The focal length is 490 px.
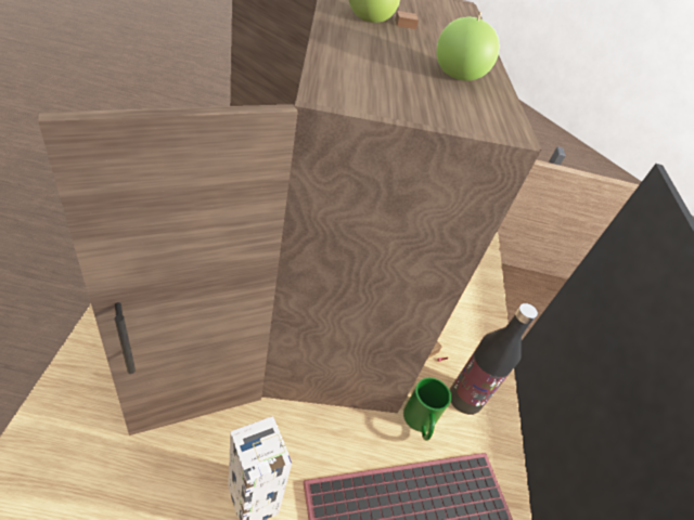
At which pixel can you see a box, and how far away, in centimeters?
(257, 470), 65.2 centimeters

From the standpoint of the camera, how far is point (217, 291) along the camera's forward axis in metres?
0.674

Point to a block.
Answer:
(407,20)

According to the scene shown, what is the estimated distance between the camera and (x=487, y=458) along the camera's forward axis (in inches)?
37.07

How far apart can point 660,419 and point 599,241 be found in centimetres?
57.7

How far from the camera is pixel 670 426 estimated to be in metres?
1.011

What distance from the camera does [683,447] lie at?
0.965 m

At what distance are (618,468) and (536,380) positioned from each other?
511mm

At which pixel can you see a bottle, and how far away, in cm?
(490, 363), 89.4 cm

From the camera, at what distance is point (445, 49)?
609 mm

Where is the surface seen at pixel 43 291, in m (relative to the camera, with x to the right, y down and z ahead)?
(-1.218, 0.129, 1.980)

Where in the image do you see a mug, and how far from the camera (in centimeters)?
(423, 414), 92.4 centimeters

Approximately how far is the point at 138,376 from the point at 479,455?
635mm

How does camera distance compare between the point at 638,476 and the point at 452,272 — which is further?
the point at 638,476

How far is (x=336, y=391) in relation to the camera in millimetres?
935

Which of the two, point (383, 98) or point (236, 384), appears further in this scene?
point (236, 384)

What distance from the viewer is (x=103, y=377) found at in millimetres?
927

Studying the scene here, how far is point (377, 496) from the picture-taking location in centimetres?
85.5

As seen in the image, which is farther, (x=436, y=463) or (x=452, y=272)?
(x=436, y=463)

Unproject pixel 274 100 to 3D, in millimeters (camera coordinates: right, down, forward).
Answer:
(-160, -355, 1095)

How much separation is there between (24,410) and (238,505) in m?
0.421
